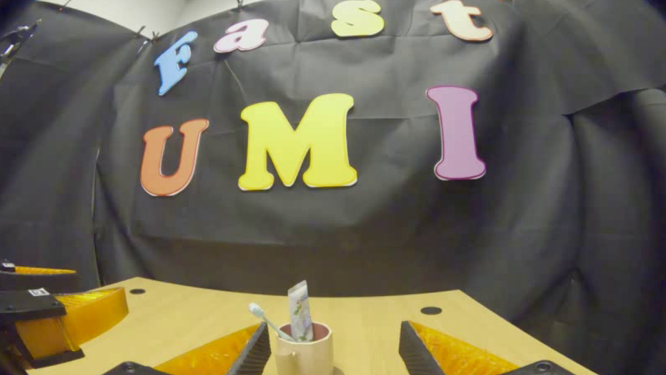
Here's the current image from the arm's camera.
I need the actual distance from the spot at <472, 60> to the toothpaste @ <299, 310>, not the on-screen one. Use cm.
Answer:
92.3
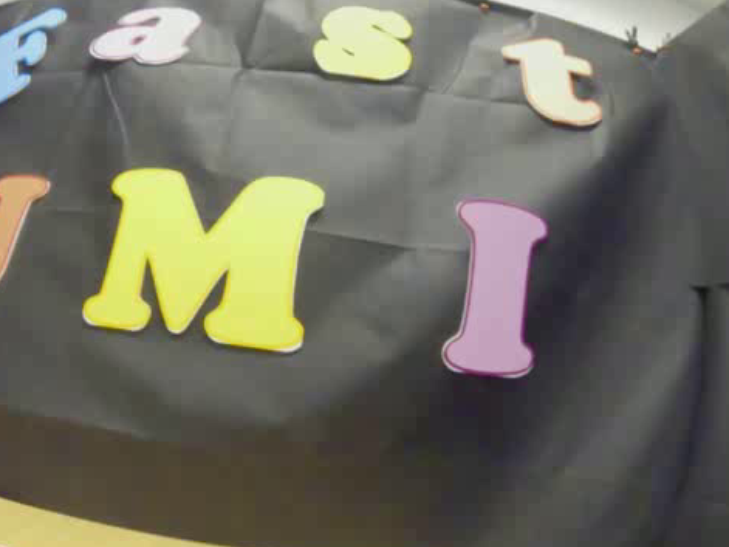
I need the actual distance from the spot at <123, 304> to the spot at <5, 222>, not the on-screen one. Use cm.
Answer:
32.6
